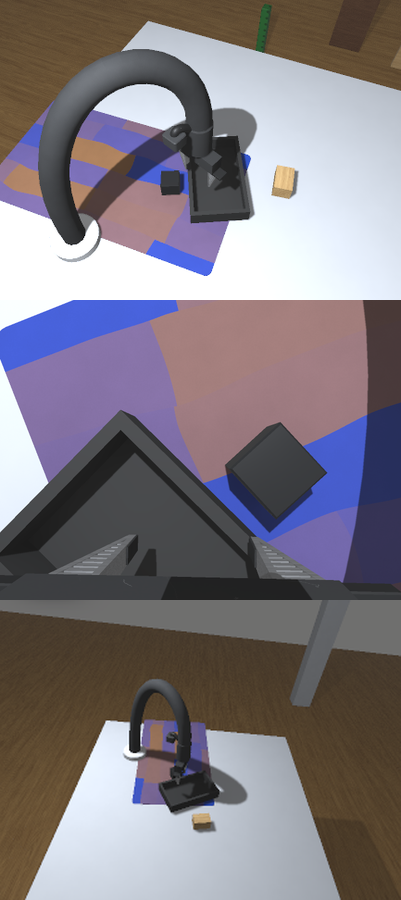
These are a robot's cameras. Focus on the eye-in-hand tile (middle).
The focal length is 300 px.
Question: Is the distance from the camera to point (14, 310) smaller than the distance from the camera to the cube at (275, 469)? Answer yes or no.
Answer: No

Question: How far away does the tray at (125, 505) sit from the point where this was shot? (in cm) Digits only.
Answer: 19.2

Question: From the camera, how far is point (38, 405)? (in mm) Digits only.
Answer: 195

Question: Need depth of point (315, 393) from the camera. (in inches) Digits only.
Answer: 7.6

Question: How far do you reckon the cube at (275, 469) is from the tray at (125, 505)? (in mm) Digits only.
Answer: 99

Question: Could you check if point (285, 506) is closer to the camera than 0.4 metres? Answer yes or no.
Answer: Yes

